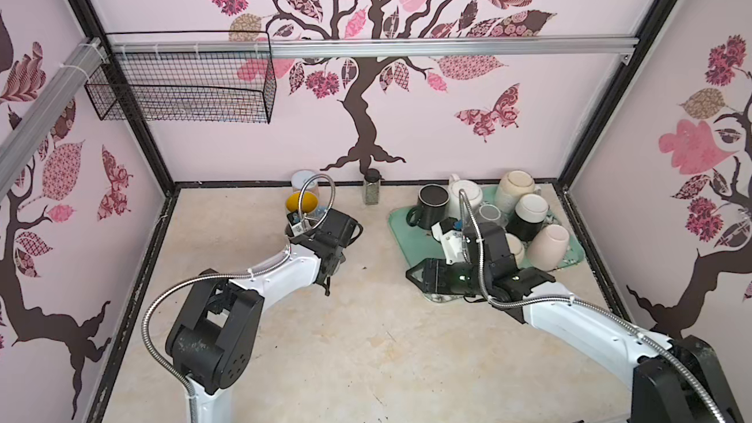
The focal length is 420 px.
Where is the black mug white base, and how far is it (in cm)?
(531, 211), 103.4 cm
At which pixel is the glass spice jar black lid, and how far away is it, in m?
(372, 177), 1.129 m
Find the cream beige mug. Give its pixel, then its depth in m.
(516, 183), 1.106 m
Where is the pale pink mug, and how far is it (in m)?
(551, 247), 0.988 m
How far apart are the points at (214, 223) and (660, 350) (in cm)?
99.5
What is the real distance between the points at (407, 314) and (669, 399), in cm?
57.5
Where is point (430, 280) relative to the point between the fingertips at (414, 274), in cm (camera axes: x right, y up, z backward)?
1.8, -0.1, 8.7
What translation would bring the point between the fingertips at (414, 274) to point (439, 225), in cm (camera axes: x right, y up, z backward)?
4.1, 10.2, 5.2
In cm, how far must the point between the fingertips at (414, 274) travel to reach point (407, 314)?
14.7
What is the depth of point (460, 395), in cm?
85.8
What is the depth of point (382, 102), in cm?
108.8
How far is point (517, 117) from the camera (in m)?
1.14
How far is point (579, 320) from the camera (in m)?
0.54
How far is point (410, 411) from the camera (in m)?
0.84
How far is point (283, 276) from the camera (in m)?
0.60
